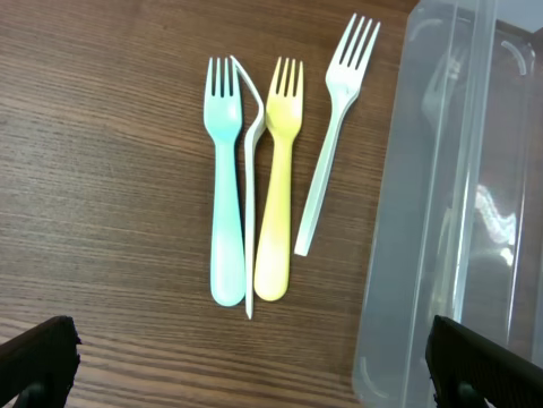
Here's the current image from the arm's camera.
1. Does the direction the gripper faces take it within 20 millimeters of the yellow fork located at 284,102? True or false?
false
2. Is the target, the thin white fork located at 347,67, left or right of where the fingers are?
right
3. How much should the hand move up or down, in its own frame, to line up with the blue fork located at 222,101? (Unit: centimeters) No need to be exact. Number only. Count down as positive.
-3
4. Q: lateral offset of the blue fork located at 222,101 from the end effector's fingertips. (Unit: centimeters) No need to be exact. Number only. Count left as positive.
+2
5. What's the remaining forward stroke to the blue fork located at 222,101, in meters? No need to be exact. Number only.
0.18
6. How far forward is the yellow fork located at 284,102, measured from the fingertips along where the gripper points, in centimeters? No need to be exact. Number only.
19
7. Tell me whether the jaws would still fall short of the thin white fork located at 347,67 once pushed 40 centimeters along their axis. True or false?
false
